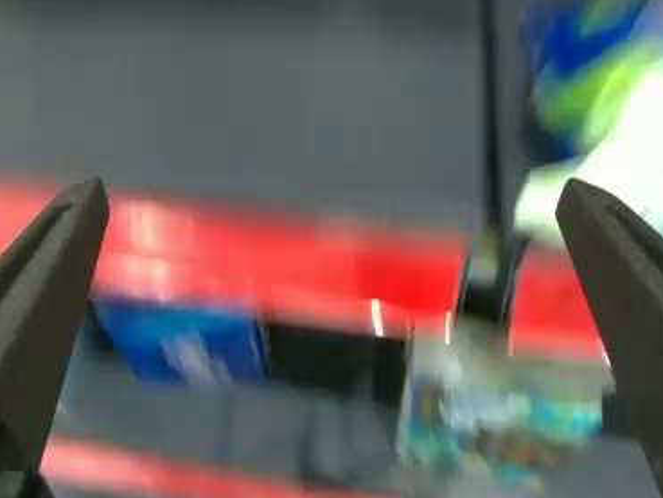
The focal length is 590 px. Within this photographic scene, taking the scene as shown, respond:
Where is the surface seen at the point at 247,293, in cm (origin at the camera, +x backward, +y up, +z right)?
(-27.6, -2.1, -4.0)

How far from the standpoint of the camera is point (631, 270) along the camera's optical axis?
0.102 meters

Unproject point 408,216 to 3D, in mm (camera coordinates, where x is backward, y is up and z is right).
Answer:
(-258, 14, 33)

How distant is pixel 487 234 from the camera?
253mm

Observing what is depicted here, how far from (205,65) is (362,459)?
44.9cm

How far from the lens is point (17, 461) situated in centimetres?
8.1

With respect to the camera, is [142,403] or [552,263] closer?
[552,263]

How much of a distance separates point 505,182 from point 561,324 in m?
0.064

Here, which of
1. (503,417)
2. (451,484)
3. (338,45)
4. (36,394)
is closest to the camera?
(36,394)

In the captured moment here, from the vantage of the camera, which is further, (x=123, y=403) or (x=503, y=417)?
(x=123, y=403)

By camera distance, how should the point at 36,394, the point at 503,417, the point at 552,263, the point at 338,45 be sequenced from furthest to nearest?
the point at 503,417 > the point at 338,45 > the point at 552,263 > the point at 36,394

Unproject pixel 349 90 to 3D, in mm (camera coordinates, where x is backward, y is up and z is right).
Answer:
(-303, 82, 9)

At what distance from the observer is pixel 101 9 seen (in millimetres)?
347

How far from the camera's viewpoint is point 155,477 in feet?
2.049

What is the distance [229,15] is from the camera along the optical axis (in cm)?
34.1

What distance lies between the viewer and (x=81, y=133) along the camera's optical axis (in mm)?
294

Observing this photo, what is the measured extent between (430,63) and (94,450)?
0.548 m

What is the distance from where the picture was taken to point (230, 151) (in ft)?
0.933

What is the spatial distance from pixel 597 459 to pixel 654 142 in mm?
502

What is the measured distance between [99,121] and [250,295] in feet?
0.408

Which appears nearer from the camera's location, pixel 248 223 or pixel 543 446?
pixel 248 223

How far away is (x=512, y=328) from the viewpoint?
0.256 m

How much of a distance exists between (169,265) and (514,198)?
0.159 m
